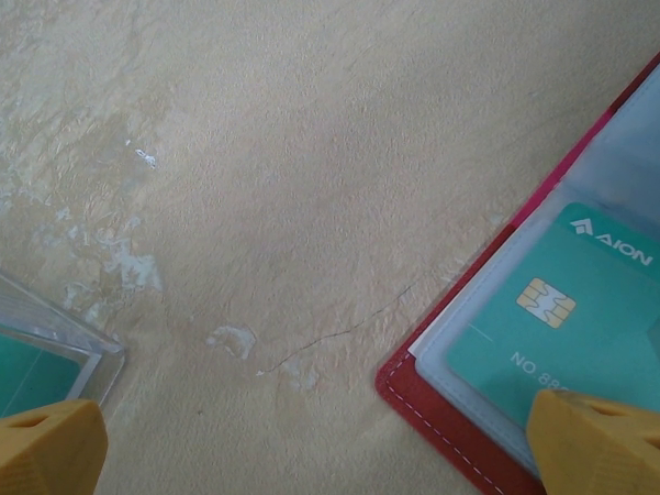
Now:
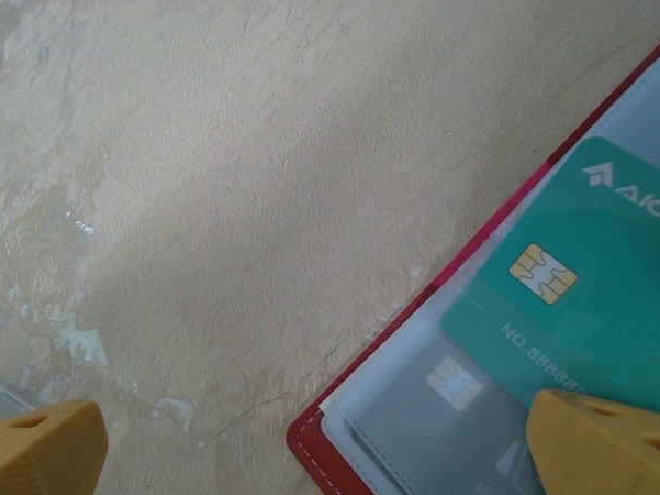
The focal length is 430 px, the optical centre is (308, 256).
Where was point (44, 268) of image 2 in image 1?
[98, 193]
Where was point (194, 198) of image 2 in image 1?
[267, 136]
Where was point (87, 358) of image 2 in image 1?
[139, 282]
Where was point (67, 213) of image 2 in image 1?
[127, 142]
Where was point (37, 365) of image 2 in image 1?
[84, 286]
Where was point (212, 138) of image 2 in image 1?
[288, 80]
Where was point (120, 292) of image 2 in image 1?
[180, 220]
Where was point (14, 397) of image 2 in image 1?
[58, 316]
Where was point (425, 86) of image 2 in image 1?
[511, 50]
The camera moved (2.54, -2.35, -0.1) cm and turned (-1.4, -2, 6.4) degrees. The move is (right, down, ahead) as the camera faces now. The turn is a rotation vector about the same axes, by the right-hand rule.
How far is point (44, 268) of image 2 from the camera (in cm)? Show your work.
Same point in image 1: (98, 193)
Lens distortion: small
With the camera's turn undone = (98, 193) rotated by (1.4, 2, -6.4) degrees = (109, 206)
Shift in x = 109 - 44 = 65 px
Pixels from centre = 109 - 308 = -199 px
Depth = (focal length × move right - pixels from centre × move ahead) / shift = (430 × 2.54 - (-199) × (-0.1)) / 65 = (1092.2 - 19.9) / 65 = 1072.3 / 65 = 16.5 cm
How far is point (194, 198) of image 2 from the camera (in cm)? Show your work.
Same point in image 1: (267, 136)
Lens distortion: small
With the camera's turn undone = (267, 136) rotated by (1.4, 2, -6.4) degrees = (268, 130)
Shift in x = 268 - 194 = 74 px
Pixels from centre = 268 - 308 = -40 px
Depth = (focal length × move right - pixels from centre × move ahead) / shift = (430 × 2.54 - (-40) × (-0.1)) / 74 = (1092.2 - 4) / 74 = 1088.2 / 74 = 14.7 cm
